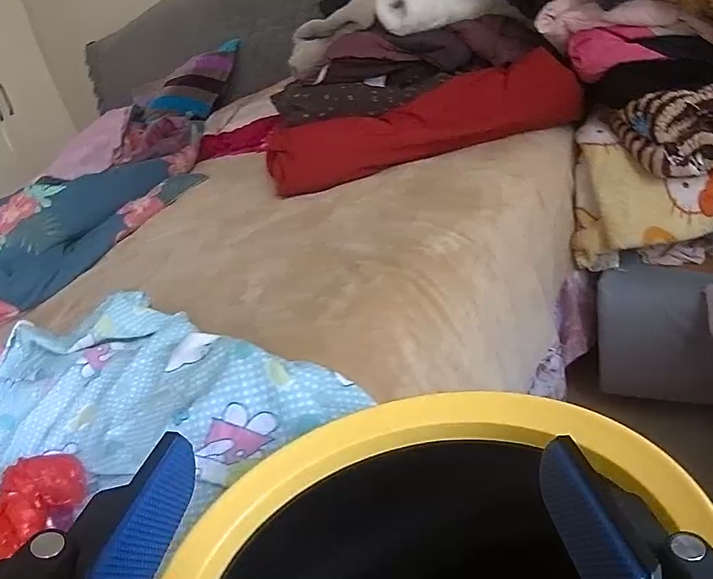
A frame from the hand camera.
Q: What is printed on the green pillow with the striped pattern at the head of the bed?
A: The striped pillow is purple, blue and grey, not green.
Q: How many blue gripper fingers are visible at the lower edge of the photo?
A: Two gripper fingers
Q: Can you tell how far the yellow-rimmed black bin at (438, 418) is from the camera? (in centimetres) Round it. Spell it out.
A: Twenty-seven centimetres
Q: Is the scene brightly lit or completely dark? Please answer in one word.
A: Bright
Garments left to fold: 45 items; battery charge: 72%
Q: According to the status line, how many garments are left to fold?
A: 45 items
